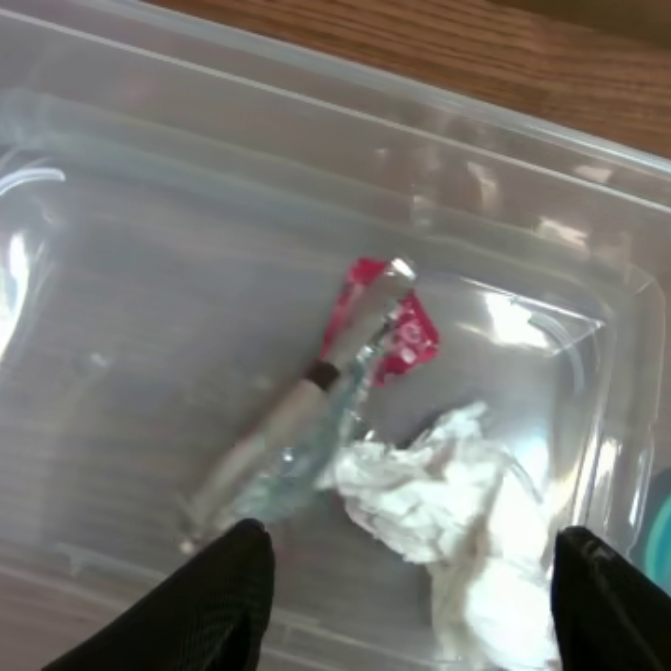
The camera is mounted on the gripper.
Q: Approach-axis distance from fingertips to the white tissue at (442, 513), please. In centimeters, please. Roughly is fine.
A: 9 cm
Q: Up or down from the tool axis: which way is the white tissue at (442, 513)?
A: down
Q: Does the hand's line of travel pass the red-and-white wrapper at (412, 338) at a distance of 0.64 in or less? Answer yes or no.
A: no
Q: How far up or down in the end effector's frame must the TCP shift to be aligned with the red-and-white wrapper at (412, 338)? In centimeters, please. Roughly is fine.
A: 3 cm down
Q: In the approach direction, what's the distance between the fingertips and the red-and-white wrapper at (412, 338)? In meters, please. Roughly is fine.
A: 0.14 m
